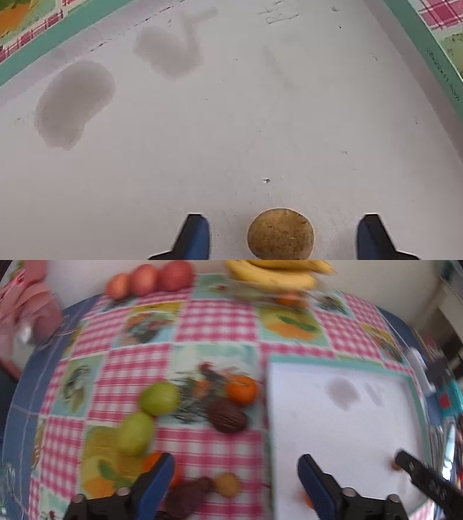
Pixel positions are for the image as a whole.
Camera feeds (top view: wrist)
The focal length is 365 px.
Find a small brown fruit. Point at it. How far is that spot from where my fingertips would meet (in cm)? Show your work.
Where the fingertips would meet: at (283, 230), depth ≈ 12.9 cm
Small brown fruit: at (279, 237), depth ≈ 12.9 cm
Ahead = object depth - fingertip depth = 12.9 - 12.9 = 0.0 cm
Right of the fingertips ≈ -0.1 cm
Down from the fingertips ≈ 0.3 cm
Distance = √(ahead² + right² + down²) = √(0.0² + (-0.1)² + 0.3²) = 0.3 cm
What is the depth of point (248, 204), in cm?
15.5
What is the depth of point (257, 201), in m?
0.155
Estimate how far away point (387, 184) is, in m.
0.151
